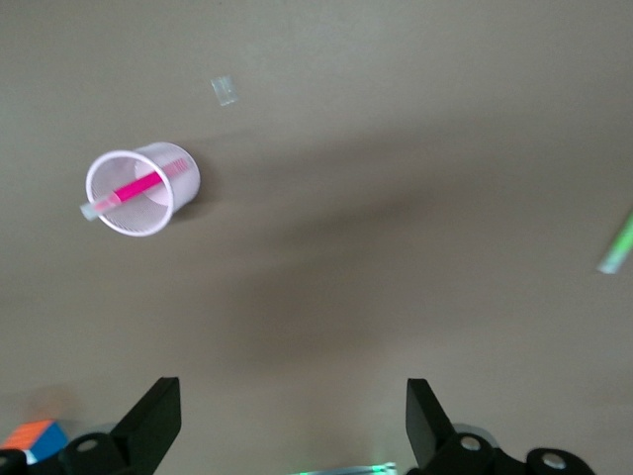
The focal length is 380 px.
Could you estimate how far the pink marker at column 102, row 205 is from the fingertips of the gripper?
roughly 0.331 m
